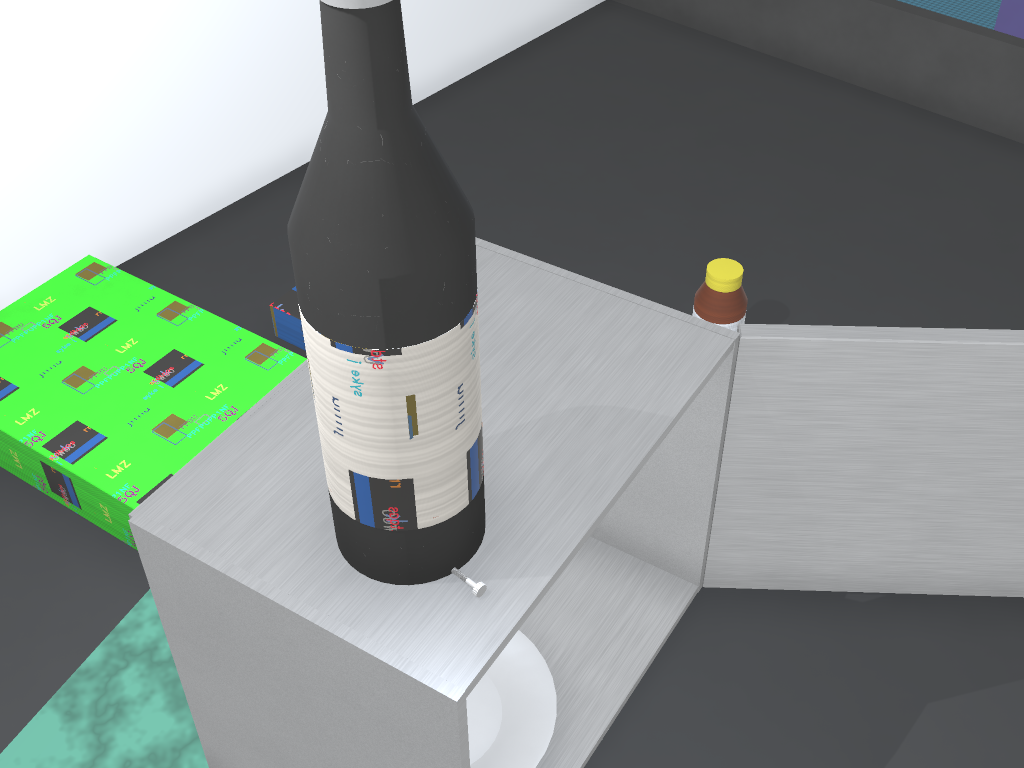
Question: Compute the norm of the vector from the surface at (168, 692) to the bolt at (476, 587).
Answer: About 13.6 inches.

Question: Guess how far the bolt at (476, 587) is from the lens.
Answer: It's 22.9 inches away.

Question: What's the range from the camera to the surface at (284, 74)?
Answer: Maybe 49.2 inches.

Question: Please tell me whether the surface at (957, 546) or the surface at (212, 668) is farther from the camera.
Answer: That would be the surface at (957, 546).

